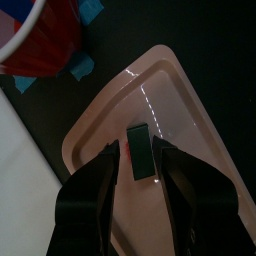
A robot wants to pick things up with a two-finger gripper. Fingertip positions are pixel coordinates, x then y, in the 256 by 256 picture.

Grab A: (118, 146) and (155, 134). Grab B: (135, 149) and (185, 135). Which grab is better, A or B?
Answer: A

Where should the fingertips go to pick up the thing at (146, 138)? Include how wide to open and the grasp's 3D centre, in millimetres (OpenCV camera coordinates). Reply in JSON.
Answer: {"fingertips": [[118, 151], [157, 141]], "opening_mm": 42, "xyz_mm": [9, 14, 164]}

